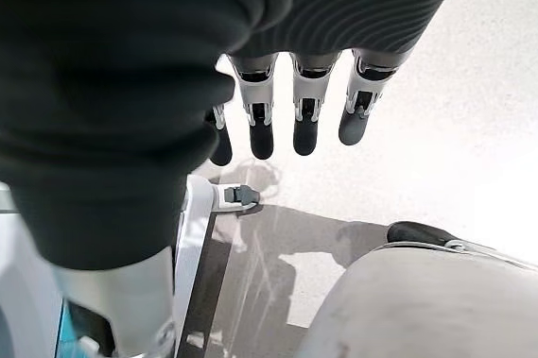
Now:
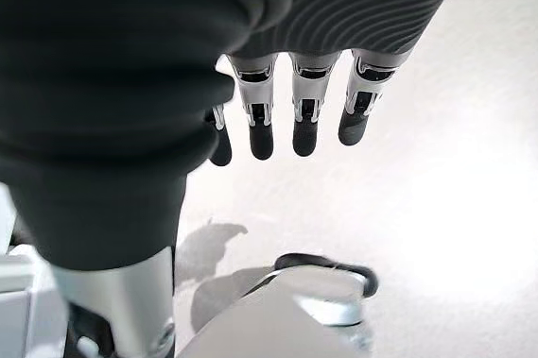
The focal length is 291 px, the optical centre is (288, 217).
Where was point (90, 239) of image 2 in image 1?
on the gripper
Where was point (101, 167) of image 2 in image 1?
on the gripper
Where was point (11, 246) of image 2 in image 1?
hidden
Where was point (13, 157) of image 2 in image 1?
on the gripper
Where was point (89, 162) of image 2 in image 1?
on the gripper
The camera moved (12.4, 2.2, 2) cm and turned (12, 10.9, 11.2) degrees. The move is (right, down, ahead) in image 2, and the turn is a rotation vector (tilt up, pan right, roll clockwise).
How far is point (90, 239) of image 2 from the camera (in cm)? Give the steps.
In image 1: it moves with the camera, so can't triangulate
Estimated depth ~ 5.4 cm
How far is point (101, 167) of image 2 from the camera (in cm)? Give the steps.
In image 1: it moves with the camera, so can't triangulate
Estimated depth ~ 4.7 cm
